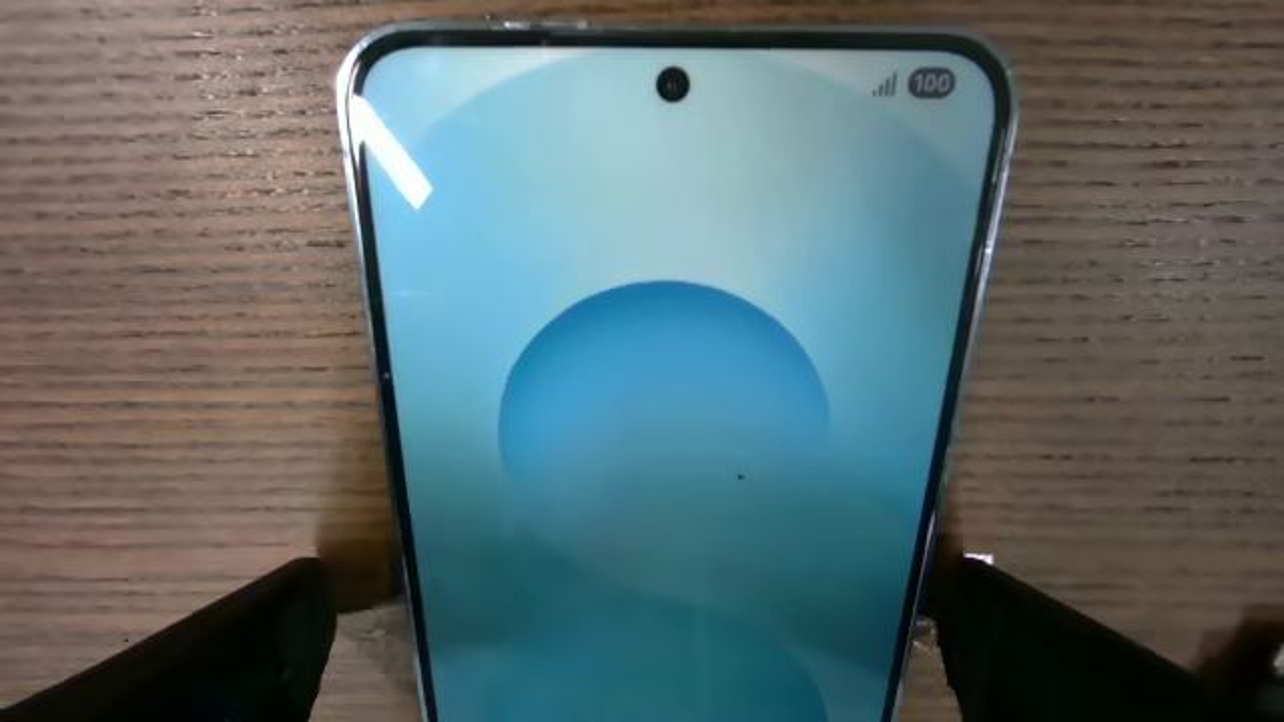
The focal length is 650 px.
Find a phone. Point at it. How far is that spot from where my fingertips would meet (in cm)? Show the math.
Where the fingertips would meet: at (636, 593), depth ≈ 9.5 cm
Phone: at (675, 211), depth ≈ 7.4 cm
Forward = object depth − fingertip depth = 7.4 − 9.5 = -2.1 cm
Right of the fingertips ≈ 0.5 cm
Down from the fingertips ≈ -5.1 cm
Distance = √(forward² + right² + down²) = √((-2.1)² + 0.5² + (-5.1)²) = 5.5 cm
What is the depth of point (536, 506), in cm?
8.6
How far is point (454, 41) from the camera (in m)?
0.070
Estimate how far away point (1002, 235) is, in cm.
8.0
